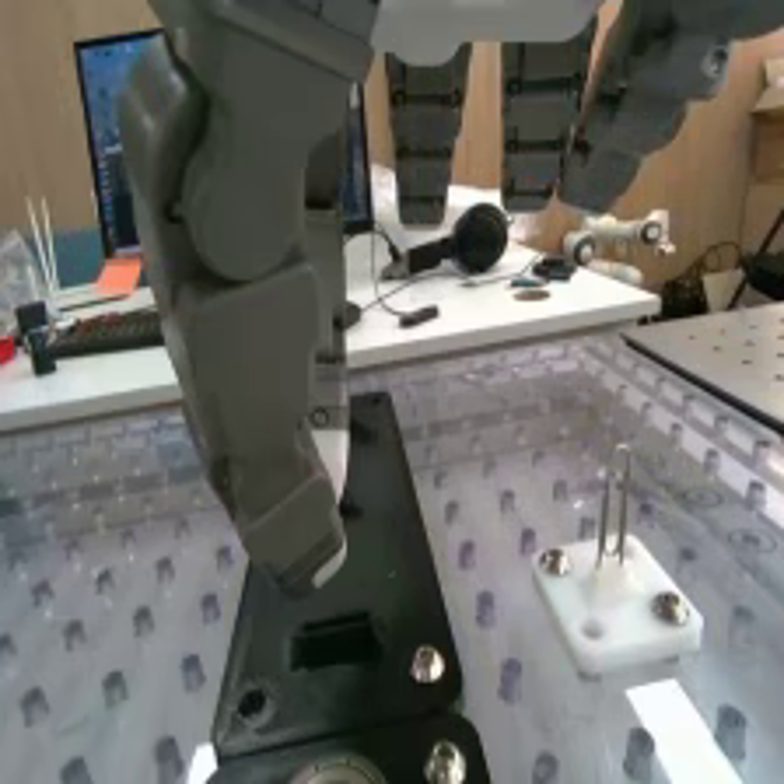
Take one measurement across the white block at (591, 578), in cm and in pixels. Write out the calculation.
Physical span ≈ 4.0 cm
Edges: (545, 599), (650, 552)
Span in the image = √((650 − 545)² + (599 − 552)²) = 115 px
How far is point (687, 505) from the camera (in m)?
0.20
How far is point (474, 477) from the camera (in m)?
0.23
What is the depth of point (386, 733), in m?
0.12
